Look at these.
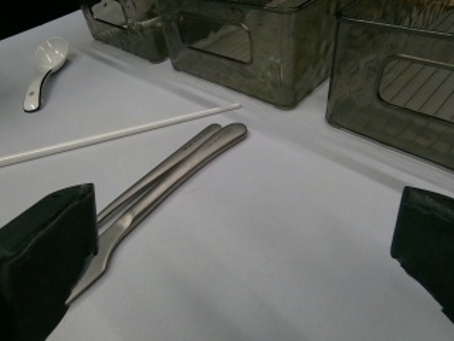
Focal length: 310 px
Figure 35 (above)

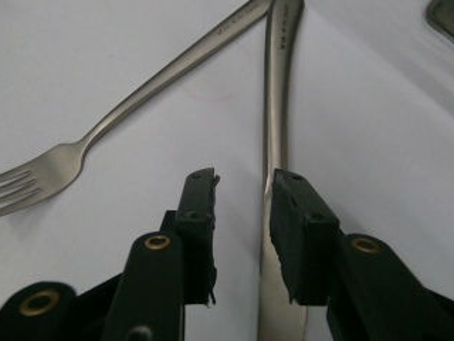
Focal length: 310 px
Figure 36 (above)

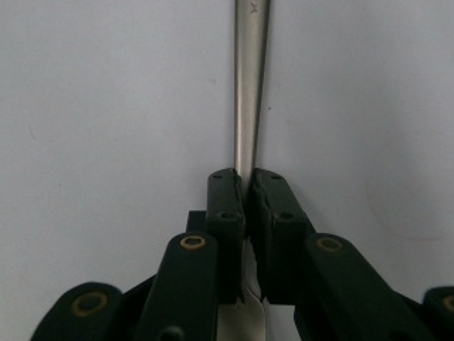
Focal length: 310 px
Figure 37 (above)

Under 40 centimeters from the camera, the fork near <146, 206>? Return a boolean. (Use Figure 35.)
true

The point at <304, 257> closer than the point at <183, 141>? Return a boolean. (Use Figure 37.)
true

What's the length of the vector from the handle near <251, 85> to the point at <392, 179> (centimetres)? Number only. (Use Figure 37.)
5.9

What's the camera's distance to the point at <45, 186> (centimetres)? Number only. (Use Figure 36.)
14.8

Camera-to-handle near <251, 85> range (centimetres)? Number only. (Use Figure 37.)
10.7

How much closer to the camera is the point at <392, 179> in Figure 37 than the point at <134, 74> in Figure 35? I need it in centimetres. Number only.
21.6

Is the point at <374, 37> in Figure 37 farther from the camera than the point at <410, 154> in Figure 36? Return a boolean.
false

